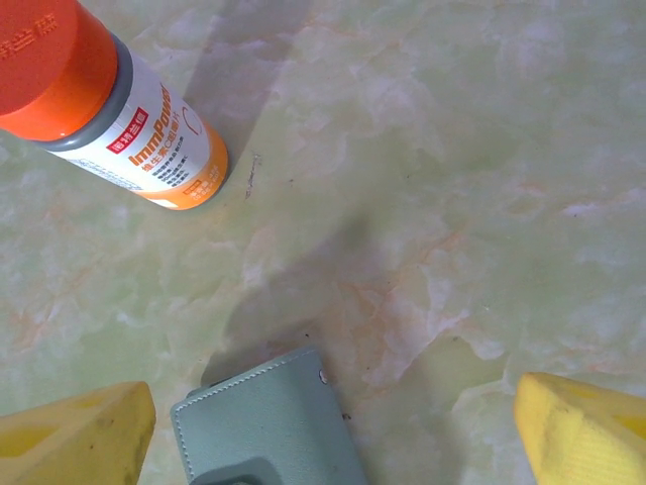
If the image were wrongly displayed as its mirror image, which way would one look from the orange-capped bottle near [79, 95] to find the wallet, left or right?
left

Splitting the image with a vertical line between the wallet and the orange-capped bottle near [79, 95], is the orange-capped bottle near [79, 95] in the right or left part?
left

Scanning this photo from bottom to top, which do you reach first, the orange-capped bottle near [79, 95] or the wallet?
the wallet

